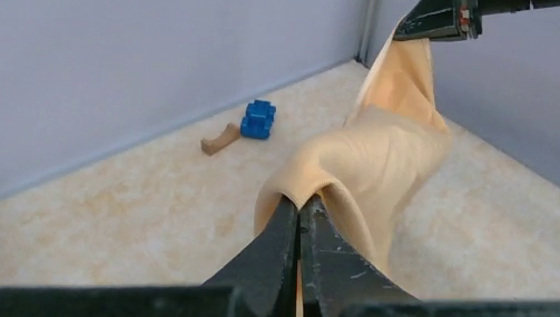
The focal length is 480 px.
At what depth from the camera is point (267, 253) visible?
9.7 centimetres

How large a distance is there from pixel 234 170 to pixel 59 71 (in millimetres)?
322

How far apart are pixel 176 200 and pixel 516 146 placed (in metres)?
0.664

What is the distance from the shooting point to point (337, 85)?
1.089m

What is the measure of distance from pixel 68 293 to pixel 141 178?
83.3cm

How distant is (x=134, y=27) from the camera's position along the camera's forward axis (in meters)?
0.790

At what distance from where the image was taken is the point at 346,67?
45.13 inches

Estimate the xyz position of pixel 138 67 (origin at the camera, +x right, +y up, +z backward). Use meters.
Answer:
(-0.244, 0.158, -0.838)

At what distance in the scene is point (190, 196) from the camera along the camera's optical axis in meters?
0.810

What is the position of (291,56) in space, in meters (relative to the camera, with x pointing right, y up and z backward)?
(0.026, 0.228, -1.066)

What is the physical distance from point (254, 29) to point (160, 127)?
26.6 cm

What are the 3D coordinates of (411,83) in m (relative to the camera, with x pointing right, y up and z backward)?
(0.154, 0.087, -0.553)

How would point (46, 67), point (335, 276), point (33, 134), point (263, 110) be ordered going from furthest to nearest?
point (263, 110)
point (33, 134)
point (46, 67)
point (335, 276)

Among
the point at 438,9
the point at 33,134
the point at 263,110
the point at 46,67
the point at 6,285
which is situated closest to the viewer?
the point at 438,9

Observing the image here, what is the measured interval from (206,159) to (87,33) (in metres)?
0.288

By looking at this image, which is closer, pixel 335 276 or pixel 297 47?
pixel 335 276

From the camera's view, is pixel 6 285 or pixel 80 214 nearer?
pixel 6 285

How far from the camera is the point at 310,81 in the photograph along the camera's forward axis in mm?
1088

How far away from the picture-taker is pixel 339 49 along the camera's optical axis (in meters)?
1.162

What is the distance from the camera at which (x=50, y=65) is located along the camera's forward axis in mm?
739

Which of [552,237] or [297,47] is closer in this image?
[552,237]

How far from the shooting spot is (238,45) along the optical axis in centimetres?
95.1

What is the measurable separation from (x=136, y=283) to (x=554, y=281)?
61.7cm
